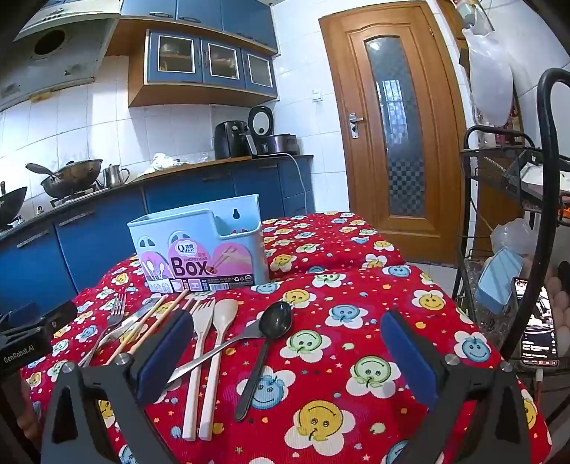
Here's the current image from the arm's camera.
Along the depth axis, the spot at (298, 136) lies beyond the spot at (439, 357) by 161.4 centimetres.
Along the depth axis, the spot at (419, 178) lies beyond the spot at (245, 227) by 93.4 centimetres.
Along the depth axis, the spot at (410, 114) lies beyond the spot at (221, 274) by 86.8 centimetres.
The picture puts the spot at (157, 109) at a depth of 115.4 centimetres.
